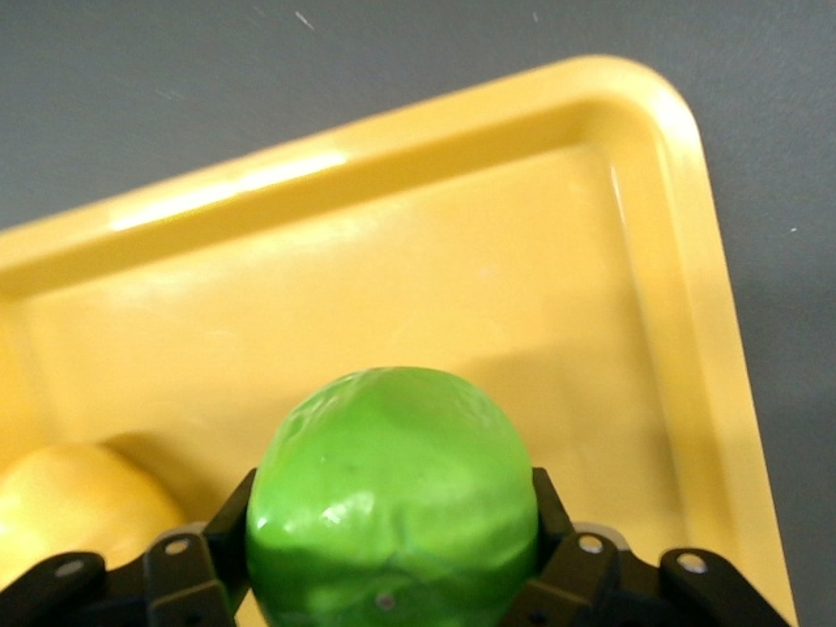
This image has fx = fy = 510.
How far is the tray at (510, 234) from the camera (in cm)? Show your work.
Real size: about 27.6 cm
Edges: (28, 225), (739, 344)
Apparent size = sqrt((739 - 28)^2 + (344 - 225)^2) = 721 px
Distance from the camera = focal length * real size / apparent size = 510 * 27.6 / 721 = 19.5 cm
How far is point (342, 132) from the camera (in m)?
0.183
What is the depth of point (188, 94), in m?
0.220
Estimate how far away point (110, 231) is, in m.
0.199
